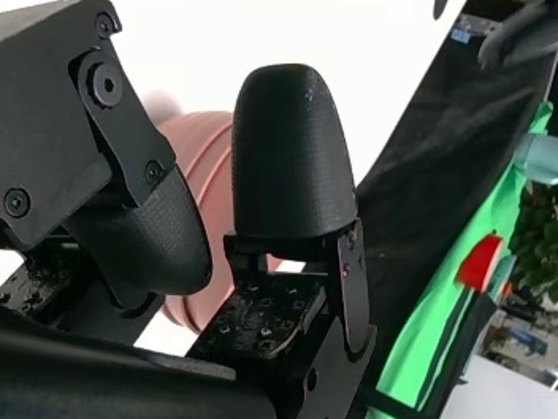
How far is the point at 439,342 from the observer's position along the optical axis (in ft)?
3.43

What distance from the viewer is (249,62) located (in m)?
0.42

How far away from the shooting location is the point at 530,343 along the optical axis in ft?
13.99

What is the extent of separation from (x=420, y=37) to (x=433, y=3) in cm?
3.7

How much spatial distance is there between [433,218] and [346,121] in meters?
0.34

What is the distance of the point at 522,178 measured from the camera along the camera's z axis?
104.6 cm

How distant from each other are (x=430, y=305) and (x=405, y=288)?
46 mm

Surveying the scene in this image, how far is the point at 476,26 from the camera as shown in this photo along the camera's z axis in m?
1.01

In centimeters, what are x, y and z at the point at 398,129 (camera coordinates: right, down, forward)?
(18.2, -12.1, 95.8)

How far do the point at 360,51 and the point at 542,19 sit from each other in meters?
0.29

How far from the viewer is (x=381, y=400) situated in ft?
3.06

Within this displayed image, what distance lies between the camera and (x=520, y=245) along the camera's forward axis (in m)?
2.95

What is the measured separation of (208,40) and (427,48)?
43.2 cm

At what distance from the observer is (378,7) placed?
584 mm

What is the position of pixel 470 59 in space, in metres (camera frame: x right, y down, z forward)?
(0.299, -0.234, 0.988)

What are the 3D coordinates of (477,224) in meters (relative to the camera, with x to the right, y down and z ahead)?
(0.290, 0.022, 0.906)

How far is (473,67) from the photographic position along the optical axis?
0.98 m
